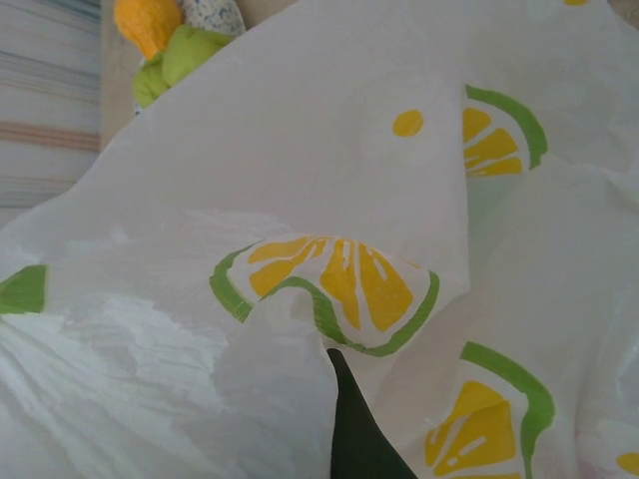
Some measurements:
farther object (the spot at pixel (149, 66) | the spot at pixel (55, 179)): The spot at pixel (55, 179)
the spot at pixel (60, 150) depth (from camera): 67.0 cm
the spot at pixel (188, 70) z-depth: 33.1 cm
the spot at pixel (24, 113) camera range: 62.9 cm
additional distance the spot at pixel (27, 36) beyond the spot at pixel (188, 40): 28.8 cm
